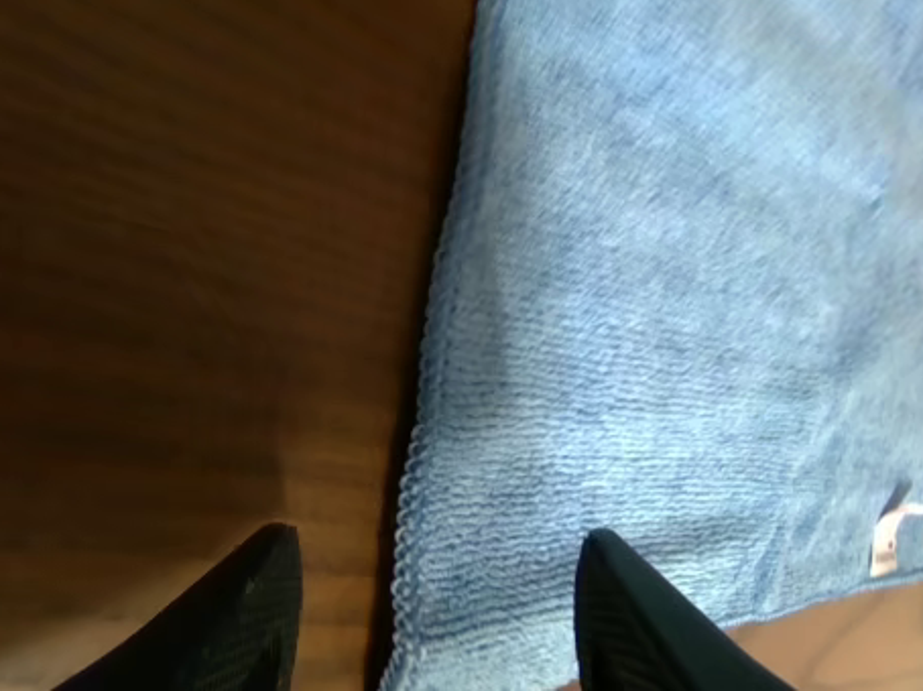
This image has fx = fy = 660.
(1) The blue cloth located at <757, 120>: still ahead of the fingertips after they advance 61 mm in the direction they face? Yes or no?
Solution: yes
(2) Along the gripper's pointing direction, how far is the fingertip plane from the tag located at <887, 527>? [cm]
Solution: 14.4 cm
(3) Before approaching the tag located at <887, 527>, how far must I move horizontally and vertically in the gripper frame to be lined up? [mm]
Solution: right by 195 mm; down by 129 mm
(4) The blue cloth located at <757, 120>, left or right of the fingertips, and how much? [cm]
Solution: right by 7.9 cm
